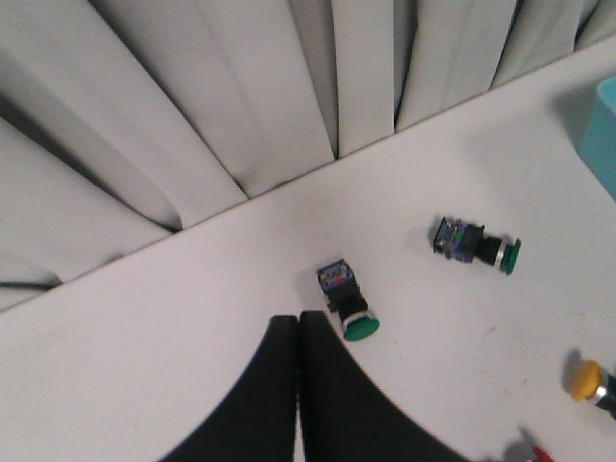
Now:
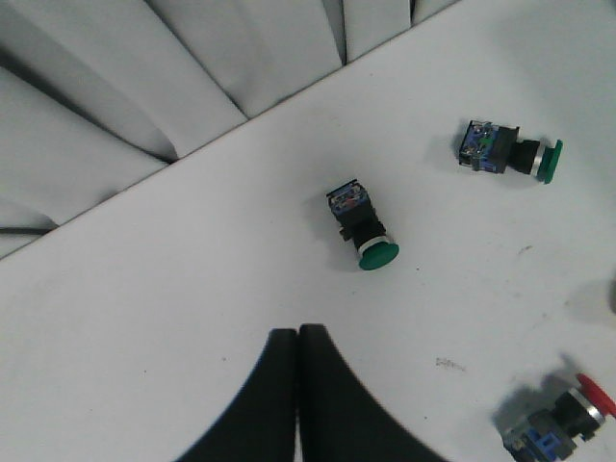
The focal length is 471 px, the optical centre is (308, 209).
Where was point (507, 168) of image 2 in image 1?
[474, 259]
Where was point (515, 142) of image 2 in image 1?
[481, 239]
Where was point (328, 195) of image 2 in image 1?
[318, 272]
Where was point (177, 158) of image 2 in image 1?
[182, 228]
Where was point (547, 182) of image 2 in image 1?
[508, 274]
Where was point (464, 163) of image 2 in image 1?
[438, 252]
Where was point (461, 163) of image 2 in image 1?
[435, 251]
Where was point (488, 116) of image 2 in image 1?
[458, 214]
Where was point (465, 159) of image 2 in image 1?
[438, 249]
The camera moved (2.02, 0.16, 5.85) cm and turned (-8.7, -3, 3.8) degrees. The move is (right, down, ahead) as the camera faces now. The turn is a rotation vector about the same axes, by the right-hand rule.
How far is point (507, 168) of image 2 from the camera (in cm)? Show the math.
Same point in image 1: (474, 259)
Lens distortion: small
Corrected for the turn = (474, 259) rotated by (8.7, 3, -3.8) degrees = (502, 175)
Disparity in y = 175 - 168 = 7 px, too small to triangulate
Depth by eye ≈ 43.3 cm
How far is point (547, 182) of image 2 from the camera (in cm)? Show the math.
Same point in image 1: (508, 274)
Lens distortion: small
Corrected for the turn = (508, 274) rotated by (8.7, 3, -3.8) degrees = (538, 188)
Disparity in x = 538 - 547 = -9 px, too small to triangulate
Depth by eye ≈ 40.4 cm
